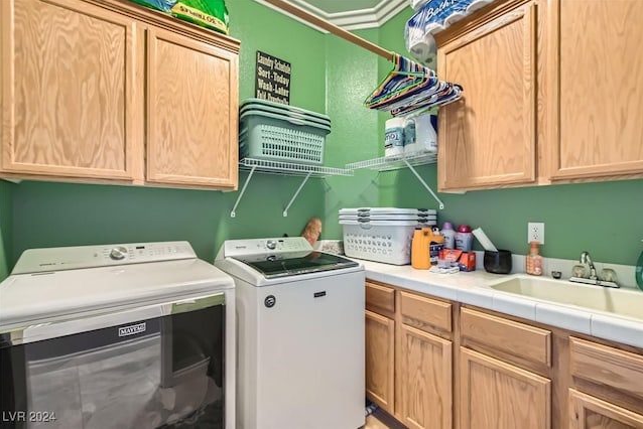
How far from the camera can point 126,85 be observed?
1.38 metres

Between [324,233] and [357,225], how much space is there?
0.40m

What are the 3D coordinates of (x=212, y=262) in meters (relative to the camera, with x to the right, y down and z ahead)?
(-0.73, 0.32, 1.96)

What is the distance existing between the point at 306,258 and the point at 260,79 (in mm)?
1346

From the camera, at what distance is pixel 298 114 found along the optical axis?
1830mm

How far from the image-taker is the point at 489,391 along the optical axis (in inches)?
49.2

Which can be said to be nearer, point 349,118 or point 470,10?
point 470,10

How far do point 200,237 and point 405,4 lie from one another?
2300 mm

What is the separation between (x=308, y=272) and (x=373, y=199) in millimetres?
1223

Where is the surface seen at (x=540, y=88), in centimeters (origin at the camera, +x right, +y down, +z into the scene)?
(100, -58, 134)

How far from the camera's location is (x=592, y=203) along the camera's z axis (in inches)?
55.6

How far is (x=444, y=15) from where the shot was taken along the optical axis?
62.9 inches

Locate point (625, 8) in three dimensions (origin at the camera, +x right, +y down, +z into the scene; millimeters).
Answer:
(1159, -786, 1120)

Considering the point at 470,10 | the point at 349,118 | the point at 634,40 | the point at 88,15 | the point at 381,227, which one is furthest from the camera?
the point at 349,118

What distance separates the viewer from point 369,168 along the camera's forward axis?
248 centimetres

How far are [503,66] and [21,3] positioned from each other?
7.03ft

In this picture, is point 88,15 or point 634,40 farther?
point 88,15

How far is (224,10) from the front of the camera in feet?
5.47

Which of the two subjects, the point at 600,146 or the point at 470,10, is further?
the point at 470,10

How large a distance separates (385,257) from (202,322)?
1.19 metres

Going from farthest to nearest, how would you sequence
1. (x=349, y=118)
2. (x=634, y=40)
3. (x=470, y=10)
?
(x=349, y=118)
(x=470, y=10)
(x=634, y=40)

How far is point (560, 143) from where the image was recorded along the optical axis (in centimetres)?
128

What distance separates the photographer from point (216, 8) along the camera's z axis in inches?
64.2
